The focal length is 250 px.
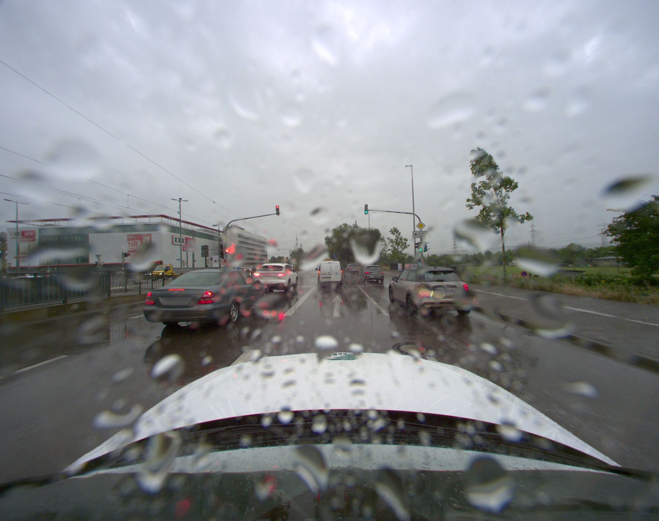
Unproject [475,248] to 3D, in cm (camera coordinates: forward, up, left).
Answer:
(1989, 83, -1141)

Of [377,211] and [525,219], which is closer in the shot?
[525,219]

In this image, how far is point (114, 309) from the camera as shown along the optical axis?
8624mm

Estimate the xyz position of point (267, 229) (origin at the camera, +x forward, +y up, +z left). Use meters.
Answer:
(12.60, 1.51, 3.40)

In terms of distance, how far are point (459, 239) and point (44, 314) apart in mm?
23002

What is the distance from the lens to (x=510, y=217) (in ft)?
45.6

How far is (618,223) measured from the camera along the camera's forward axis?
29219 millimetres

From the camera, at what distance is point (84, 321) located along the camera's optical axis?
23.3 ft

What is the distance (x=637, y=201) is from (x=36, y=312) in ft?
152

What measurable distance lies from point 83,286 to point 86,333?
1.56 metres

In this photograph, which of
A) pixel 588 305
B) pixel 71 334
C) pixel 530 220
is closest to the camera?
pixel 588 305

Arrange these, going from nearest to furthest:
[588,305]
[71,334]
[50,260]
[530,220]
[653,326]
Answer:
[653,326] < [588,305] < [71,334] < [530,220] < [50,260]

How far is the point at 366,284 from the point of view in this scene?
19.9 m

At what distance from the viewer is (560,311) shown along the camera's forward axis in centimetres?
657

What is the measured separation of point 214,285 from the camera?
18.7ft

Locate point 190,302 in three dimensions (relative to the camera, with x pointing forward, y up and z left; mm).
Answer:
(5535, -973, 3236)

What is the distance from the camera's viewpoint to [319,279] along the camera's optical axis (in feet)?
52.9

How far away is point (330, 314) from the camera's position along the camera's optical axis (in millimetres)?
15868

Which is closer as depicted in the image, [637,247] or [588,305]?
[588,305]

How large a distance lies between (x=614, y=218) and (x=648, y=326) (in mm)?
37203

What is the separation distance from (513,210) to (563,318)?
376 inches

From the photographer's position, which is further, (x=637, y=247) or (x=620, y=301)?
(x=637, y=247)

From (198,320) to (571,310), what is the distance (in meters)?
9.34
